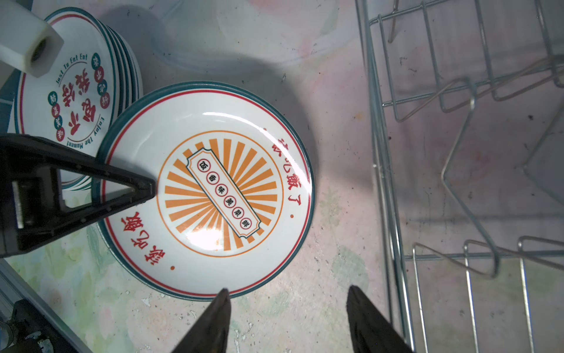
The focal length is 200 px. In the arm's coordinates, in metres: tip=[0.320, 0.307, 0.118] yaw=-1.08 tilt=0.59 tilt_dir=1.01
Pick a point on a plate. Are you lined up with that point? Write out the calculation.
Plate: pixel (218, 233)
Going straight down, the gripper lands at: (318, 244)
Gap right in the picture ~ -0.084 m
Gap up in the picture ~ 0.013 m
Picture right, in the arm's axes = (cos(yaw), sin(yaw)) = (cos(-1.08), sin(-1.08)) = (0.471, -0.882)
Picture up, in the arm's axes = (-sin(yaw), cos(yaw)) = (0.882, 0.471)
Move = gap right * picture right + gap up * picture up = -0.084 * (0.471, -0.882) + 0.013 * (0.882, 0.471) = (-0.028, 0.080) m
Target = tip + move = (0.320, 0.307) + (-0.028, 0.080) = (0.292, 0.387) m
Length of the move = sqrt((-0.028)**2 + 0.080**2) = 0.085 m
Lined up (within 0.02 m)? 0.085 >= 0.02, so no
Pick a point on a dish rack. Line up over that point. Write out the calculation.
Dish rack: pixel (490, 87)
Going straight down, the gripper lands at: (318, 244)
Gap right in the picture ~ 0.135 m
Gap up in the picture ~ 0.124 m
Picture right, in the arm's axes = (cos(yaw), sin(yaw)) = (cos(-1.08), sin(-1.08)) = (0.471, -0.882)
Picture up, in the arm's axes = (-sin(yaw), cos(yaw)) = (0.882, 0.471)
Move = gap right * picture right + gap up * picture up = 0.135 * (0.471, -0.882) + 0.124 * (0.882, 0.471) = (0.173, -0.061) m
Target = tip + move = (0.320, 0.307) + (0.173, -0.061) = (0.493, 0.246) m
Length of the move = sqrt(0.173**2 + (-0.061)**2) = 0.183 m
Lined up to begin with (within 0.02 m)? 0.183 >= 0.02, so no
